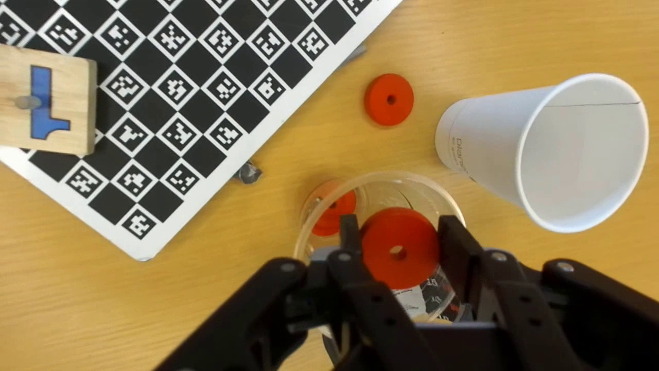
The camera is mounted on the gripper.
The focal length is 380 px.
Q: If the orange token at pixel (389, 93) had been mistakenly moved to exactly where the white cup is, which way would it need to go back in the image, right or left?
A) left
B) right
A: A
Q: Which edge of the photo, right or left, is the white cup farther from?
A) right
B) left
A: B
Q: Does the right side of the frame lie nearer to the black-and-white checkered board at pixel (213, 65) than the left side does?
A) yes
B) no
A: B
